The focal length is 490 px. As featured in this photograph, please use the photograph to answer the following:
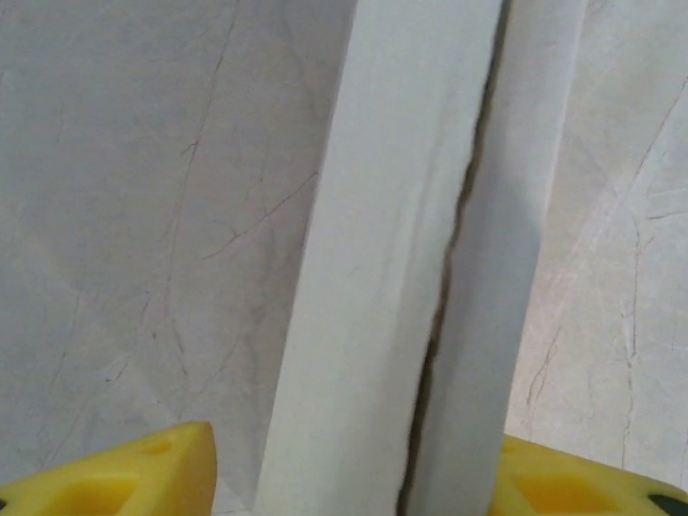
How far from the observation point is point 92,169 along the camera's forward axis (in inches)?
7.30

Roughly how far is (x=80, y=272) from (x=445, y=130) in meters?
0.169

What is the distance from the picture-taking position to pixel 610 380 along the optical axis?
19.5 centimetres

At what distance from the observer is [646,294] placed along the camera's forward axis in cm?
19.8

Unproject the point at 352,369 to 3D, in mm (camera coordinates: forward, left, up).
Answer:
(62, -1, -14)

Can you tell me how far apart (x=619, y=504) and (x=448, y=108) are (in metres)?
0.055

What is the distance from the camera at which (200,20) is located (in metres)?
0.191

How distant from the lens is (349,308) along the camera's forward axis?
63 millimetres

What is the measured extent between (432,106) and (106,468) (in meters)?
0.069

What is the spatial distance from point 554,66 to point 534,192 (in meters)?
0.016

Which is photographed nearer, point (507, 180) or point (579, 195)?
point (507, 180)

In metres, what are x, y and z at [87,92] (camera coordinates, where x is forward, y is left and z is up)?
(0.186, 0.101, 0.065)

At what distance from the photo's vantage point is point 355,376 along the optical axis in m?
0.062

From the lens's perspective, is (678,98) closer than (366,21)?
No

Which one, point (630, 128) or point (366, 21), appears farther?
point (630, 128)

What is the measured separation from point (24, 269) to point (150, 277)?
0.163 ft

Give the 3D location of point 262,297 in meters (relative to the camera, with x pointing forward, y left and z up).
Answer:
(0.188, 0.032, -0.015)

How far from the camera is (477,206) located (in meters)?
0.062

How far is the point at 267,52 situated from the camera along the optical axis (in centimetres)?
19.2

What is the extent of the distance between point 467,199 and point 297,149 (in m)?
0.138

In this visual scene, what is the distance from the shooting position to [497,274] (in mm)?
62
